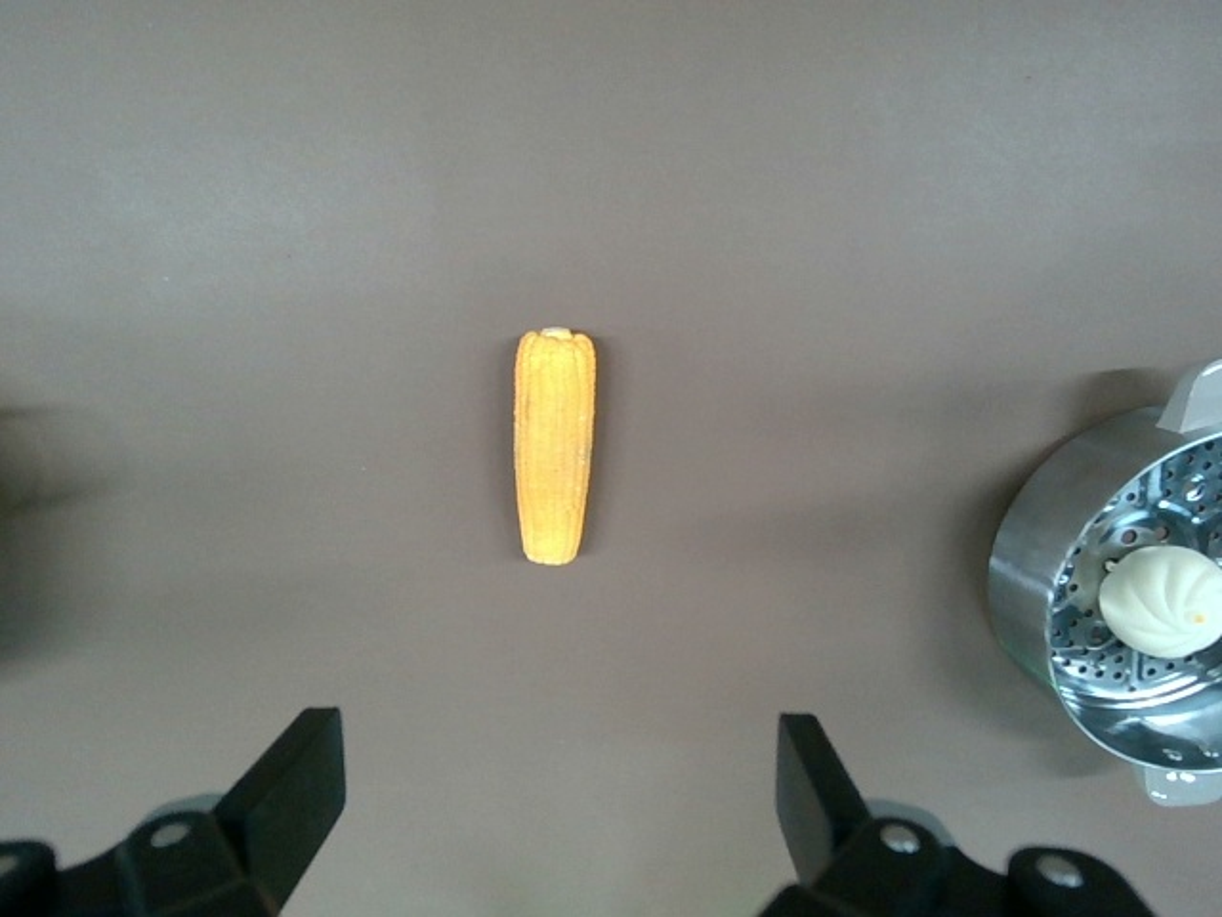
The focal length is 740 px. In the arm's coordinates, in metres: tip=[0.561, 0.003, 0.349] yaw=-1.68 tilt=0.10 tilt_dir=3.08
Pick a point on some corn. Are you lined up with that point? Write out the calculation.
Corn: at (554, 373)
Where the gripper would land: (591, 445)
Gap right in the image ≈ -0.022 m
Gap up in the image ≈ 0.049 m
Image right, in the arm's axes = (cos(yaw), sin(yaw)) = (cos(-1.68), sin(-1.68)) = (-0.109, -0.994)
Image up, in the arm's axes = (-sin(yaw), cos(yaw)) = (0.994, -0.109)
Move = gap right × image right + gap up × image up = -0.022 × (-0.109, -0.994) + 0.049 × (0.994, -0.109) = (0.051, 0.017) m
Target = tip + move = (0.561, 0.003) + (0.051, 0.017) = (0.612, 0.020) m
Distance to move = √(0.051² + 0.017²) = 0.054 m
Lined up (within 0.02 m)? 0.054 ≥ 0.02, so no
